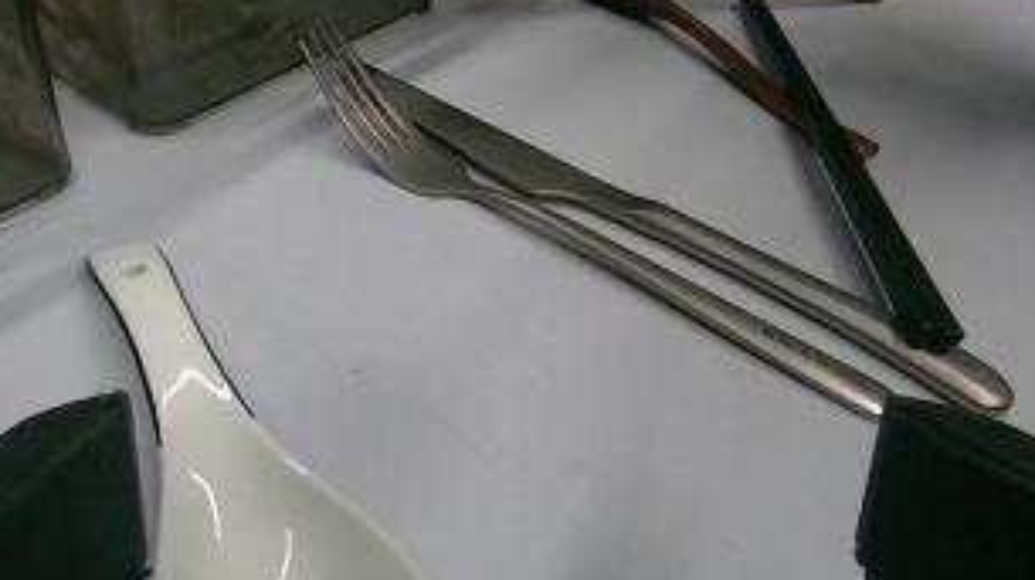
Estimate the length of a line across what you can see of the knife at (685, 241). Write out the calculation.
True size: about 19.8 cm
Opposite edges: (388, 96), (1010, 400)
Size in the image = sqrt((1010 - 388)^2 + (400 - 96)^2) = 692 px
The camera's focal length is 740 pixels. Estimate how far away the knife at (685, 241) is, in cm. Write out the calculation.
Depth = focal length * true size / size in the image = 740 * 19.8 / 692 = 21.2 cm
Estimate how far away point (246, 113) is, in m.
0.231
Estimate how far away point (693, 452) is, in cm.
17.1
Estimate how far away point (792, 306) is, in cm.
20.9
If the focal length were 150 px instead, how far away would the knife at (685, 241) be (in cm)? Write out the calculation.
Depth = focal length * true size / size in the image = 150 * 19.8 / 692 = 4.3 cm
